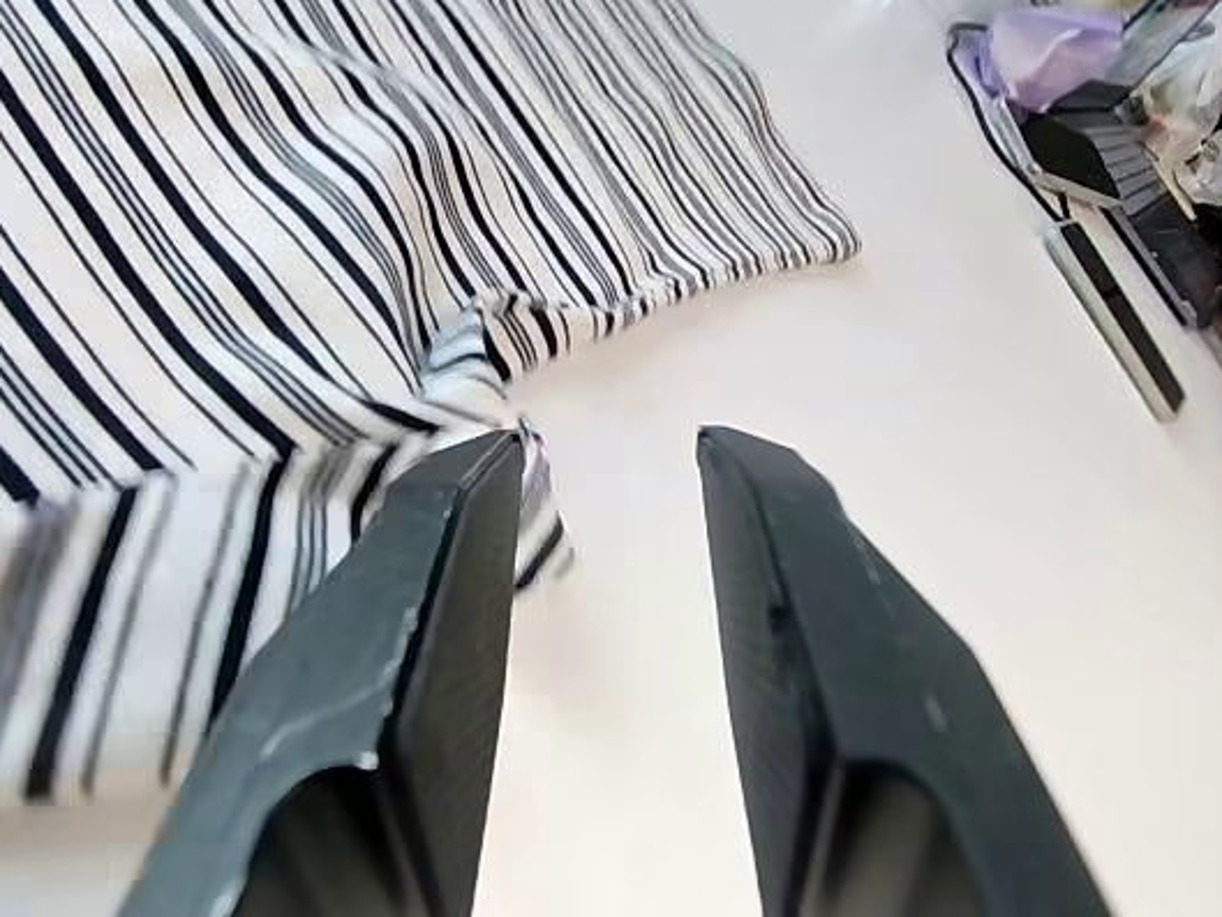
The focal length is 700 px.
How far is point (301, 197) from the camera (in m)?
0.165
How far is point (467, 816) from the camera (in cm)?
6.9
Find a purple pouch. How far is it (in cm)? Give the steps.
Location: (1036, 56)
Edge pixels: (978, 51), (1109, 64)
Size in the image = √((1109 − 978)² + (64 − 51)²) = 132 px
Real size ≈ 10.6 cm
Distance = focal length × real size ÷ size in the image = 700 × 10.6 ÷ 132 = 56.2 cm
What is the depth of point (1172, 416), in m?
0.444
